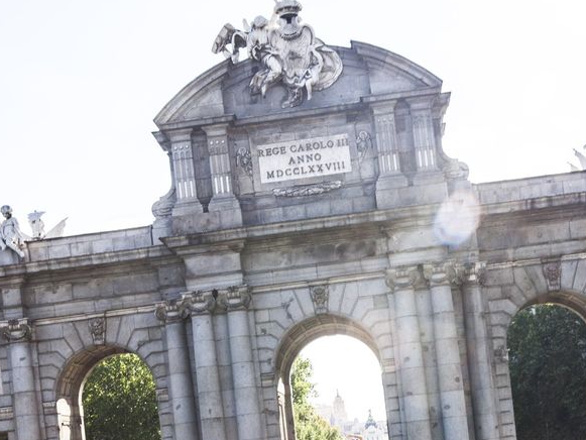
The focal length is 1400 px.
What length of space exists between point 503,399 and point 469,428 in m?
1.16

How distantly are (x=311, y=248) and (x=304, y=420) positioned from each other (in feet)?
150

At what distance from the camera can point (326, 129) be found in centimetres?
3192

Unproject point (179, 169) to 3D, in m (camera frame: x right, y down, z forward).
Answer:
(-2.61, -1.17, 32.07)

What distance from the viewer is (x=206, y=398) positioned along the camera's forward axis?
31.2m

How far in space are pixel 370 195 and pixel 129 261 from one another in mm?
5856

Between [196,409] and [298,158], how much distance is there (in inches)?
243

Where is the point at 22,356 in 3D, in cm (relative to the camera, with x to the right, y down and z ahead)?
(-635, 321, 3286)

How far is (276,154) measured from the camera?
32034mm

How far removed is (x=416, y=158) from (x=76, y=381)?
402 inches

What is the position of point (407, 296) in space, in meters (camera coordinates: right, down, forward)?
(2.56, 1.70, 31.12)

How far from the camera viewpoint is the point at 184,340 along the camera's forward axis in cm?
3213

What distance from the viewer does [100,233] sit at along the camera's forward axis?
3326cm

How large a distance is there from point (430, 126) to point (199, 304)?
21.5ft

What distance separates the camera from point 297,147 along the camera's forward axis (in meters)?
31.9

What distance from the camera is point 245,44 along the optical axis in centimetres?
3232

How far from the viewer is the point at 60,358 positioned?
33109 mm

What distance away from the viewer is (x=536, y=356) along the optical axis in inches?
2240
